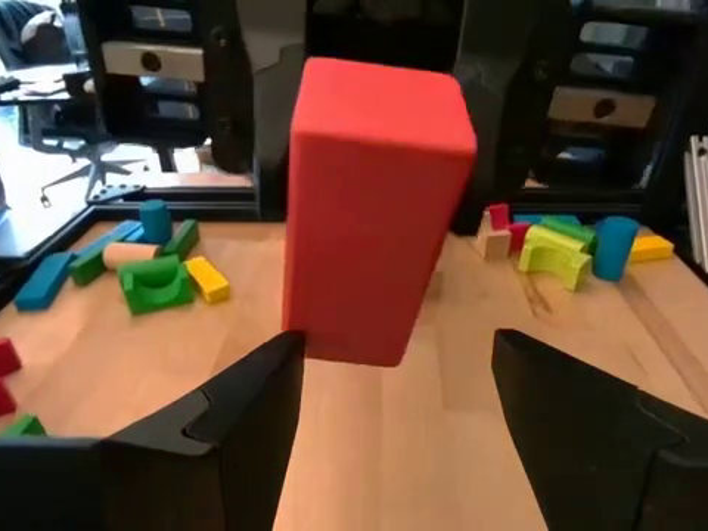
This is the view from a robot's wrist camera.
* **closer: the spot at 136,214 or the spot at 444,208:** The spot at 444,208.
* **depth at the spot at 344,480:** 303 millimetres.
* **the spot at 77,133 to the spot at 424,87 depth separation:** 2391 millimetres.
* **camera depth of the spot at 431,219:** 79 millimetres.
* **camera depth of the spot at 282,477:** 89 millimetres.
